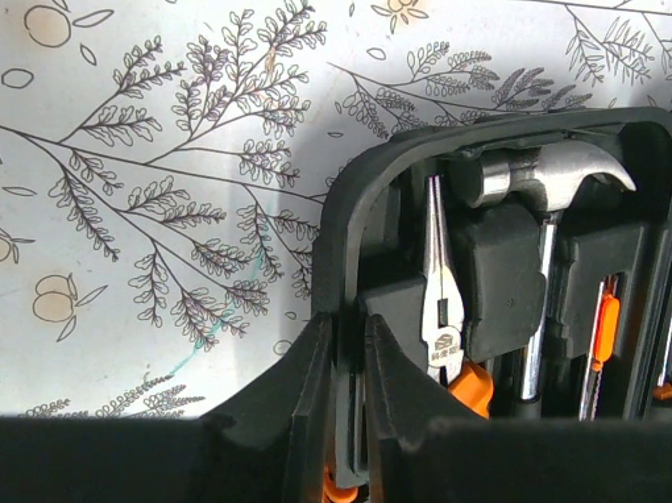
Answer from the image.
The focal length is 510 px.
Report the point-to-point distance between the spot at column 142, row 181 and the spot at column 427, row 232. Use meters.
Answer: 0.083 m
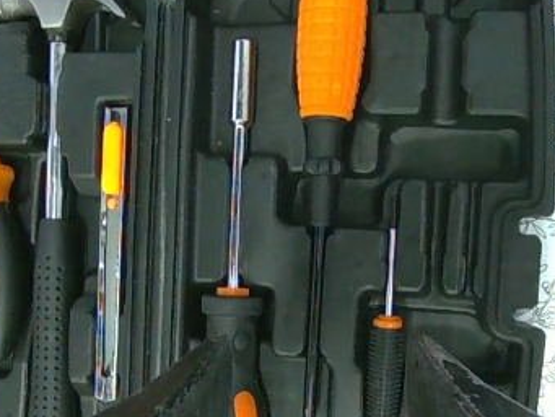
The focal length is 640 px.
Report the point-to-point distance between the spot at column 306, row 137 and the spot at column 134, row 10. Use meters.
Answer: 0.092 m
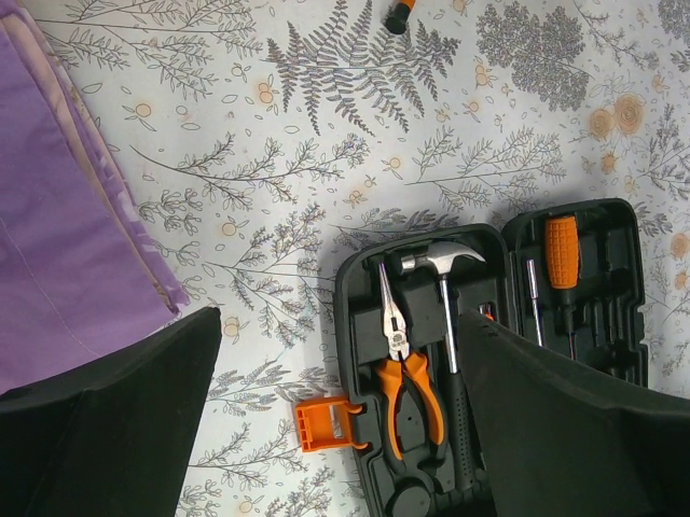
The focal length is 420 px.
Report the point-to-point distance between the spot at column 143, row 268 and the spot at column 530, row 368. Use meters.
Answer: 0.214 m
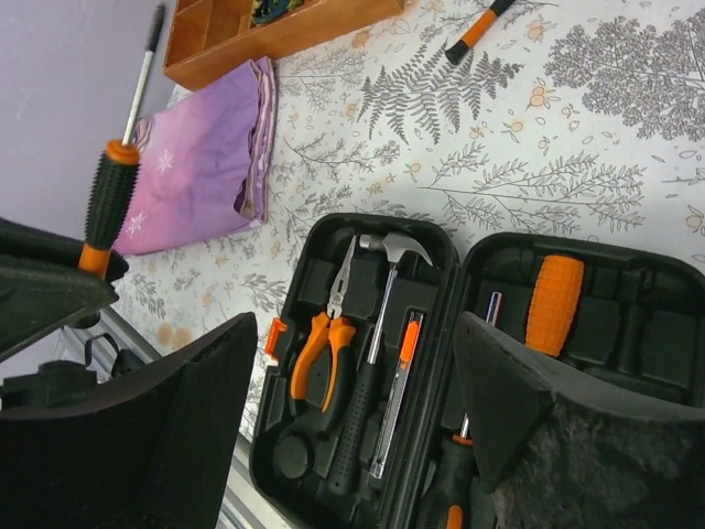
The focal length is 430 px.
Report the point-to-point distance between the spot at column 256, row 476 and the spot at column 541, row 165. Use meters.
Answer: 0.343 m
